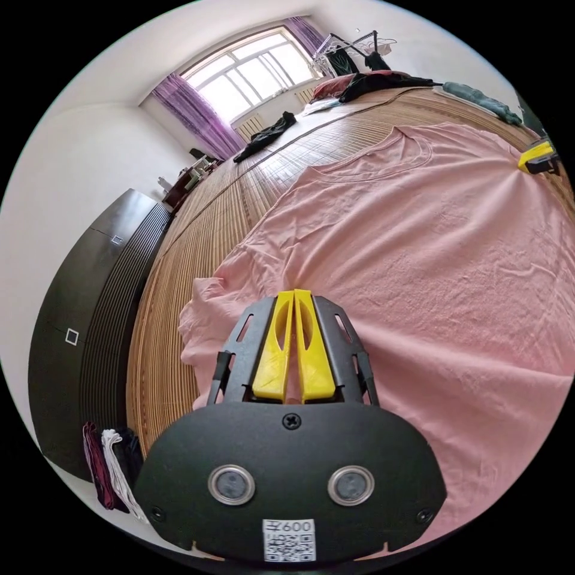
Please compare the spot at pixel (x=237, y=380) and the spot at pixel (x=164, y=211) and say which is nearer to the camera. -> The spot at pixel (x=237, y=380).
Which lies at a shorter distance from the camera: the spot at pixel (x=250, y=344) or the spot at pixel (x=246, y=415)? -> The spot at pixel (x=246, y=415).
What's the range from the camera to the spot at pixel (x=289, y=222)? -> 260 millimeters.
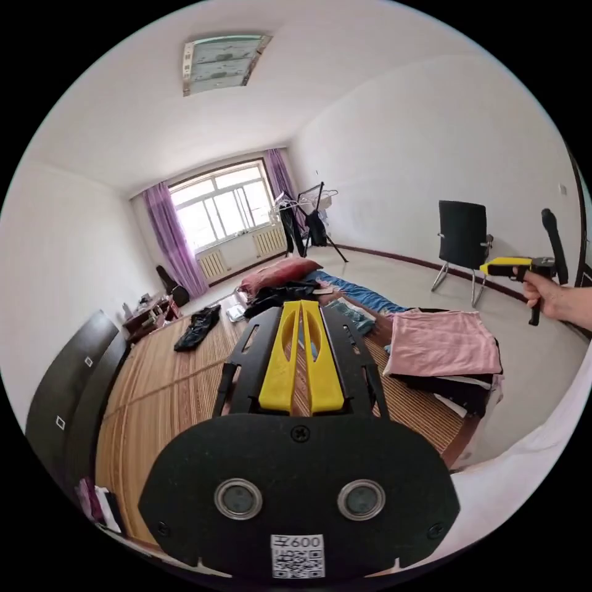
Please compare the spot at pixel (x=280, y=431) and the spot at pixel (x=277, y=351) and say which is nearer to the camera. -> The spot at pixel (x=280, y=431).
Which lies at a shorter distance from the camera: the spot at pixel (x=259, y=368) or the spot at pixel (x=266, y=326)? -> The spot at pixel (x=259, y=368).
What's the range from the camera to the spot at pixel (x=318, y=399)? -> 64 millimeters.
